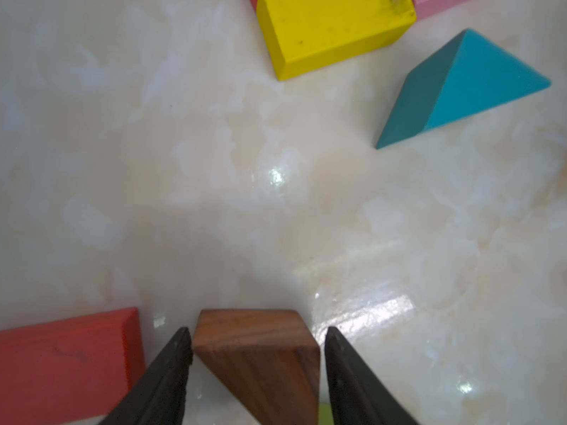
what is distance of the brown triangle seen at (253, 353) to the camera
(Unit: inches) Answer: 3.1 in
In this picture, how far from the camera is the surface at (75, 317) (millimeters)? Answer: 88 mm
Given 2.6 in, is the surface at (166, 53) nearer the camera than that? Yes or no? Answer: No
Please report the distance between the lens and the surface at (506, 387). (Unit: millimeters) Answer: 133 mm
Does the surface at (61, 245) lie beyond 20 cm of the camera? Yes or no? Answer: No
